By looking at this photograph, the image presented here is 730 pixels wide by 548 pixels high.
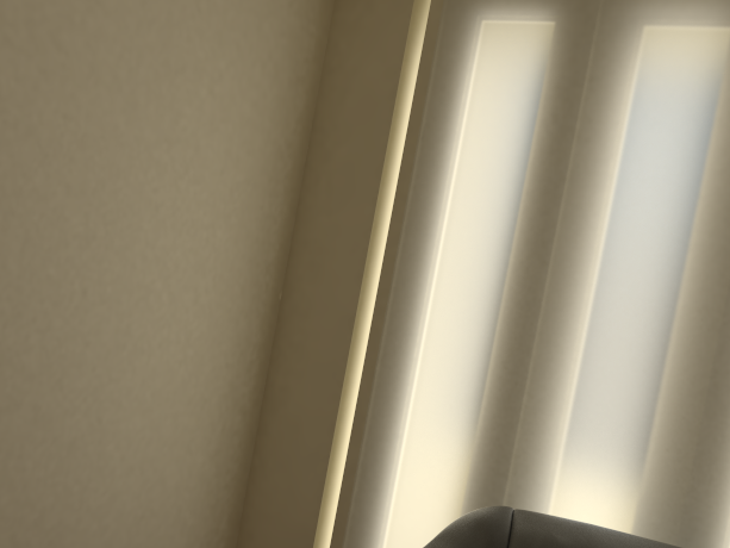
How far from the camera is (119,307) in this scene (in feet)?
10.9

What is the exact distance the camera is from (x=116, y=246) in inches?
129

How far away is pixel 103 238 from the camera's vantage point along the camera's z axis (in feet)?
10.5

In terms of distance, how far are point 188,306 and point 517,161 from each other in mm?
1203

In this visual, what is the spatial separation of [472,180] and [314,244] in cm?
68

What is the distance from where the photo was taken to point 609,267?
3308 millimetres

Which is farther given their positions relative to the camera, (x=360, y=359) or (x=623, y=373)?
(x=360, y=359)

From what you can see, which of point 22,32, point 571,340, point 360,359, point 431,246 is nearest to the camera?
point 22,32

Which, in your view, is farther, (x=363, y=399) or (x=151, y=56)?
(x=363, y=399)

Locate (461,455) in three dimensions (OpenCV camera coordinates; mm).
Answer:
(319, 603, 3523)

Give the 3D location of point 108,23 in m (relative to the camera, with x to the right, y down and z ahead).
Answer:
(-0.76, -0.74, 3.10)

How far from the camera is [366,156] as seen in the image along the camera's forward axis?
385cm

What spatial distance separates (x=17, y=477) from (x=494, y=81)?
1988mm

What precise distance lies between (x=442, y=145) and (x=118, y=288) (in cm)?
121

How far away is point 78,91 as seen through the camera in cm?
305

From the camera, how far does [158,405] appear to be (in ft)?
11.6

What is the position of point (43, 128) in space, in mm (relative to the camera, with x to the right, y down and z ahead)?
(-915, -416, 2963)

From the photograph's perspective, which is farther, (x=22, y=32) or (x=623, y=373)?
(x=623, y=373)

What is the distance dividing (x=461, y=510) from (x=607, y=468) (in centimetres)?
52

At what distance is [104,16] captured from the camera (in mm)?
3084

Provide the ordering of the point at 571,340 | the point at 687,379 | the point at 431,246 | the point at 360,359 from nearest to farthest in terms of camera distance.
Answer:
the point at 687,379, the point at 571,340, the point at 431,246, the point at 360,359

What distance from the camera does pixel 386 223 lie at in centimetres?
389

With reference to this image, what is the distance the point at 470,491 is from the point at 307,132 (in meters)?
1.45
